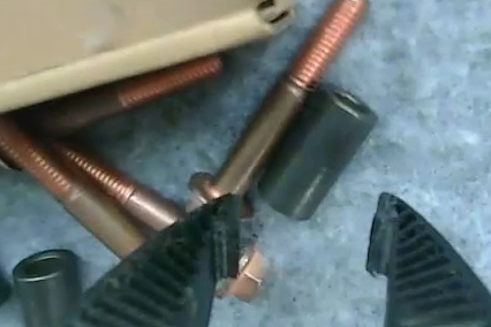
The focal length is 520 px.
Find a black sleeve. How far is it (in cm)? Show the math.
Location: (318, 149)
Endpoints: (275, 209), (352, 95)
Size in the image = sqrt((352 - 275)^2 + (209 - 95)^2) = 138 px
Physical size ≈ 3.7 cm
Depth = focal length * physical size / size in the image = 520 * 3.7 / 138 = 13.9 cm
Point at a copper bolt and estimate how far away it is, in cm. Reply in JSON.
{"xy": [282, 99], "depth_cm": 13.8}
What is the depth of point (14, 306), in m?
0.176
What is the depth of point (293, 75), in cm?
13.7
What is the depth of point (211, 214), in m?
0.115
